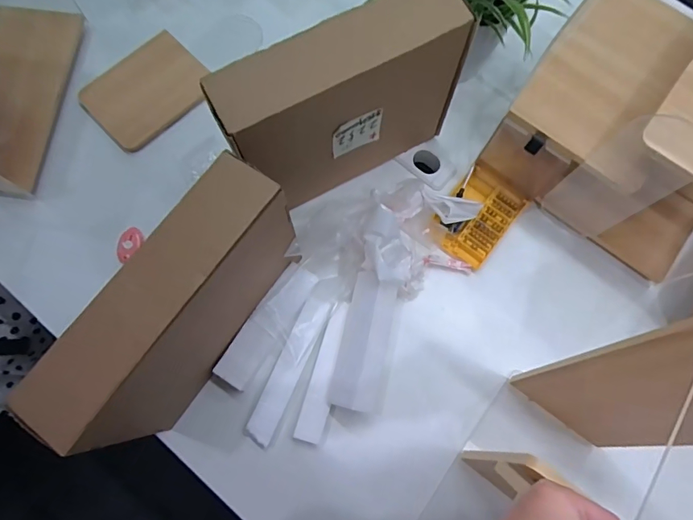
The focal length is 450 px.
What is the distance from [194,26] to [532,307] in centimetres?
76.5

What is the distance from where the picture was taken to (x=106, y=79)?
741 millimetres

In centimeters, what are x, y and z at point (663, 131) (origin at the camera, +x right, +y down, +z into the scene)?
(36.3, -14.7, 51.1)

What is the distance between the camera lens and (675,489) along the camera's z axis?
2.121ft

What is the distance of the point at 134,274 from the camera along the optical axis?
1.435 feet

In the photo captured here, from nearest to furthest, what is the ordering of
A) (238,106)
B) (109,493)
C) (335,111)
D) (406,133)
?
(238,106)
(335,111)
(406,133)
(109,493)

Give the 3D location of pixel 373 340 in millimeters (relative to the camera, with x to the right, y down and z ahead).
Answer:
(38, 115, 642)

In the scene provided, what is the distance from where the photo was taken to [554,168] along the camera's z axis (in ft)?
2.363

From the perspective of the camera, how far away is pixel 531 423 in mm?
675

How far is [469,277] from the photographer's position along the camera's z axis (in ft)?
2.378

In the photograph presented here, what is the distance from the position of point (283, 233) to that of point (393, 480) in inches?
15.25

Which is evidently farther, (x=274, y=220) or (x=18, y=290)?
(x=18, y=290)

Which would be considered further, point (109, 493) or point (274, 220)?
point (109, 493)

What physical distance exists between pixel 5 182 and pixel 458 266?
28.97 inches

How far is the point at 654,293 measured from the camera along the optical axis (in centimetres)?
72.0

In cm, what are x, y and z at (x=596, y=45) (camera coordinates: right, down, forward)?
(36.5, -31.3, 65.1)

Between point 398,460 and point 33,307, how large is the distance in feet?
2.188

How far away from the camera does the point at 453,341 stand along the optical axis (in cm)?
71.0

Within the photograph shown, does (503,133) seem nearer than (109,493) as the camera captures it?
Yes

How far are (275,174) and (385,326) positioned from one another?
27.1 cm

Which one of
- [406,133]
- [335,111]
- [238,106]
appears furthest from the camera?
[406,133]

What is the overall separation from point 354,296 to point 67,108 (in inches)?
22.17

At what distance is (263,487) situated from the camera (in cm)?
64.5
